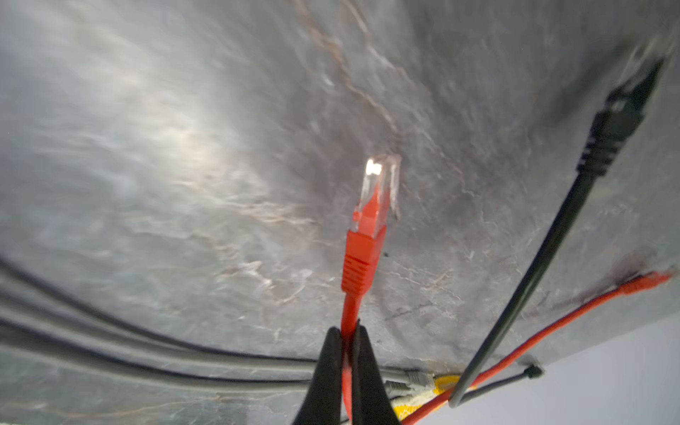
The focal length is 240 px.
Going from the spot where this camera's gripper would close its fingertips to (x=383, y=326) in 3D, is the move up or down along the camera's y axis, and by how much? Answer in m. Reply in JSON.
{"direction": "down", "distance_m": 0.032}

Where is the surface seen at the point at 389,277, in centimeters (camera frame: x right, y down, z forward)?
(2.6, 3.9, 13.6)

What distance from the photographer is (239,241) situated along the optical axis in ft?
0.322

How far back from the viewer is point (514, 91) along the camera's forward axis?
0.084m

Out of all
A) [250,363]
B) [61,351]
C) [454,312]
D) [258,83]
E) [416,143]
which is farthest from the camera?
[454,312]

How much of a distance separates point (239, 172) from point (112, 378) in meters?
0.149

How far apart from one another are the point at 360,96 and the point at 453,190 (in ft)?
0.197

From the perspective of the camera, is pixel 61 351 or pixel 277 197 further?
pixel 61 351

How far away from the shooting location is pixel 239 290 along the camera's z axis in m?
0.116

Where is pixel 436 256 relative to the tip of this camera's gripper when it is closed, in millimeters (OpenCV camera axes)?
(53, -23, 39)

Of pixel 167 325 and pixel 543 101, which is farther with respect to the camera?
pixel 167 325

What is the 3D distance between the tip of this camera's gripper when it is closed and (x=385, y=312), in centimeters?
7.3

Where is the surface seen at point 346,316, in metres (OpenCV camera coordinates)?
(0.001, 0.038, 0.085)

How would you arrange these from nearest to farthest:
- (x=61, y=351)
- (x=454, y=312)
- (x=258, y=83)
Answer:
(x=258, y=83) → (x=61, y=351) → (x=454, y=312)

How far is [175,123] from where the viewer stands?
0.068m

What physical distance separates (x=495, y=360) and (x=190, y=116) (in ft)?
1.241

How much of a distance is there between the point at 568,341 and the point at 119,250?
1.548 feet

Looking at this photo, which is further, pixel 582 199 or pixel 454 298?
pixel 454 298

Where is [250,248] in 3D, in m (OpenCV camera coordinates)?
(-0.039, 0.018, 0.101)

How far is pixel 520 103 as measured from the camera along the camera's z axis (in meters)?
0.088

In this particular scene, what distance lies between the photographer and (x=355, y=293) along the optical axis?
81 mm

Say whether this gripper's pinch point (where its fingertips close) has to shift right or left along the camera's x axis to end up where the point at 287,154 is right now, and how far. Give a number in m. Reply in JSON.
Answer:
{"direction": "left", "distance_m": 0.018}

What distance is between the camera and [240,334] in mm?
139

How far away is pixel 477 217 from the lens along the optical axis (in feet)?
0.398

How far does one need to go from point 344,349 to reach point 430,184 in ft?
0.230

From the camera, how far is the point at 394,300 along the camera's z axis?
5.99 inches

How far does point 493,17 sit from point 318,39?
0.169 feet
